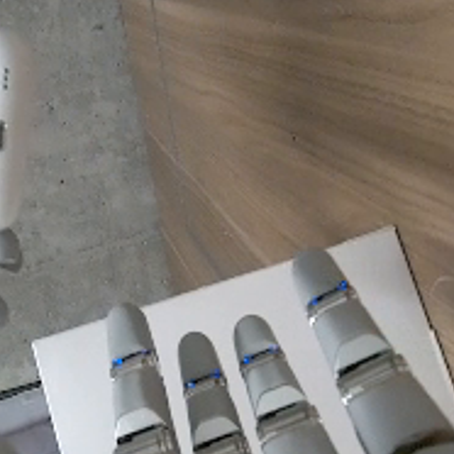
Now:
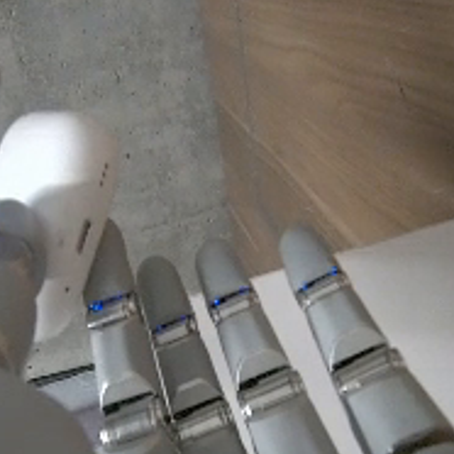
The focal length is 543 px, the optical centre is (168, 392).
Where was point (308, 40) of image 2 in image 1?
[220, 87]
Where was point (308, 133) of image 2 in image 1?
[225, 167]
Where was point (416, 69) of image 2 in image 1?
[303, 122]
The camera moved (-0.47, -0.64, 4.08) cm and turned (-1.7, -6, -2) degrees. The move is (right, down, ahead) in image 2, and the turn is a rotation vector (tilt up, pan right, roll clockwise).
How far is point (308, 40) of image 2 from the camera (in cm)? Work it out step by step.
Same point in image 1: (220, 87)
Lens distortion: small, but non-square pixels can throw off triangulation
Depth by eye ≈ 42.4 cm
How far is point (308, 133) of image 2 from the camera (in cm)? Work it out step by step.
Same point in image 1: (225, 167)
Lens distortion: small, but non-square pixels can throw off triangulation
Depth by eye ≈ 47.6 cm
